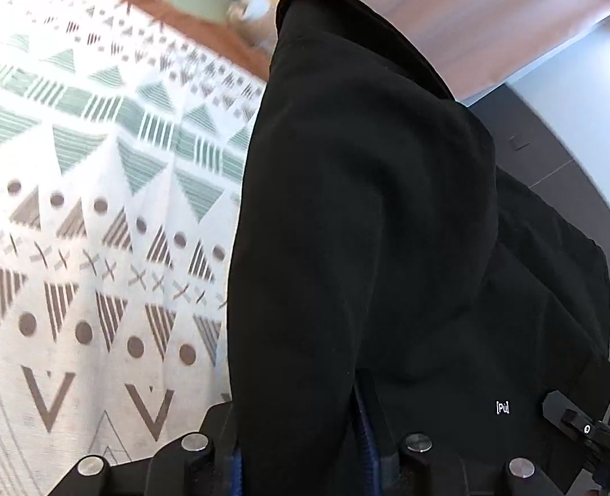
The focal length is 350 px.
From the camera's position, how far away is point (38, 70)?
27.6 centimetres

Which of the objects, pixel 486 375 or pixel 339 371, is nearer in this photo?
pixel 339 371

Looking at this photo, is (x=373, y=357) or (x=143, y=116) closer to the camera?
(x=373, y=357)

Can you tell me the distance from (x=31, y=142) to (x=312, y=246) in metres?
0.286

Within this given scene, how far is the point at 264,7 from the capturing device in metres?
0.754

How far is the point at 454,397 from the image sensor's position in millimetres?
149

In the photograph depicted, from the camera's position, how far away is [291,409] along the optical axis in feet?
0.272

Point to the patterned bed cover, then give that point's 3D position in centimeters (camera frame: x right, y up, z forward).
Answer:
(21, 243), at (-19.4, 1.0, 18.1)

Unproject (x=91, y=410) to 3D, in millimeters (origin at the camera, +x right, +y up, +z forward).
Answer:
(-129, -93, 164)

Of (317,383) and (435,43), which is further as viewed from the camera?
(435,43)

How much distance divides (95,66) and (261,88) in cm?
36.0

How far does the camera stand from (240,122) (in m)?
0.522

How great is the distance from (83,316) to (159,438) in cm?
9.5

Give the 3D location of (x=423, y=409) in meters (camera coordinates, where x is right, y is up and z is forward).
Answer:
(0.055, -0.074, 0.143)

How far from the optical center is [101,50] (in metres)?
0.379

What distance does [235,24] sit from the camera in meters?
0.772

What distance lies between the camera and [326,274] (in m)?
0.097

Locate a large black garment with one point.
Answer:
[362, 221]

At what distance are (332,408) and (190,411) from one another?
173mm
